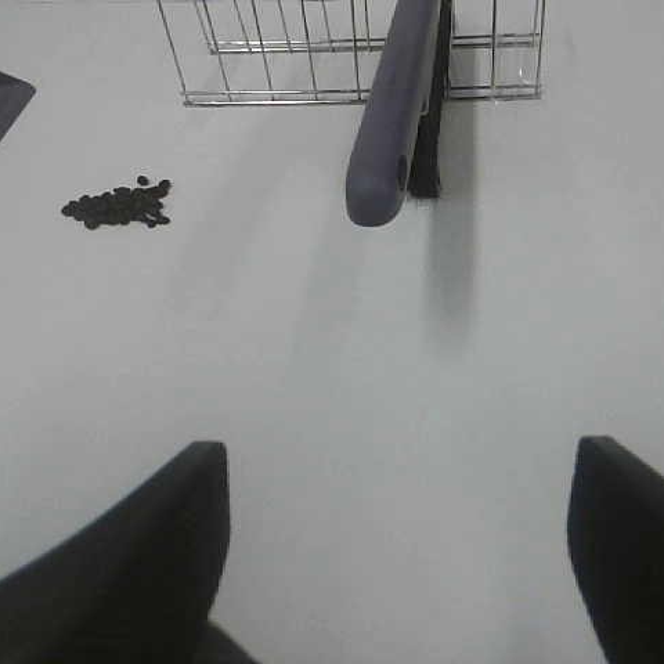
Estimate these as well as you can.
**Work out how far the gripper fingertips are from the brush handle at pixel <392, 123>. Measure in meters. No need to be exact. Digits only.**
0.26

